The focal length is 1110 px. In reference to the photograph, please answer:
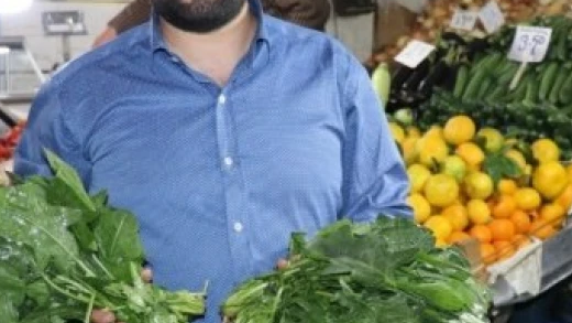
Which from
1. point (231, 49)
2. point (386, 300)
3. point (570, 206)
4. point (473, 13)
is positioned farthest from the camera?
point (473, 13)

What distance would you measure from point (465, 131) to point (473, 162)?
0.18 m

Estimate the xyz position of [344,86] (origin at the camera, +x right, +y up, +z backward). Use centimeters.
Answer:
(13, 17, -257)

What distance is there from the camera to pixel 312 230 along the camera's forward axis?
246 cm

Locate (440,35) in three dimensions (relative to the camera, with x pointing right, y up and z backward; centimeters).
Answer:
(89, 72, -649)

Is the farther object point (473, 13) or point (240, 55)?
point (473, 13)

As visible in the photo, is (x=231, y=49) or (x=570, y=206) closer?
(x=231, y=49)

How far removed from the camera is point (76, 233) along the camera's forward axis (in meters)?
2.21

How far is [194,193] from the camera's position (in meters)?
2.39

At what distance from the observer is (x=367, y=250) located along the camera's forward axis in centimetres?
215

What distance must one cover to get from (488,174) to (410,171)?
0.32 metres

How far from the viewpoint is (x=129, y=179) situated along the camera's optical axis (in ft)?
7.92

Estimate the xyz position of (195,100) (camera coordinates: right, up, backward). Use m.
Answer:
(-0.20, 0.13, -2.46)

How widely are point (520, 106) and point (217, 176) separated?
9.59ft

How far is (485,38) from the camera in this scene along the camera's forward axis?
6.05 metres

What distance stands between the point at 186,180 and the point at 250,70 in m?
0.29

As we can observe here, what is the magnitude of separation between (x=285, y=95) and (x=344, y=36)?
5448mm

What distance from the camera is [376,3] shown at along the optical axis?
8042mm

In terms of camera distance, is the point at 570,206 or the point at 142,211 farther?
the point at 570,206

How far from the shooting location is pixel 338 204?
2.54m

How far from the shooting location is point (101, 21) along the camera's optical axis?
45.3 ft

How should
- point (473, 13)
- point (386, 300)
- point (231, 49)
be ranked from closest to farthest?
point (386, 300) < point (231, 49) < point (473, 13)

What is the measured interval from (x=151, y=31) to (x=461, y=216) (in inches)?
92.0
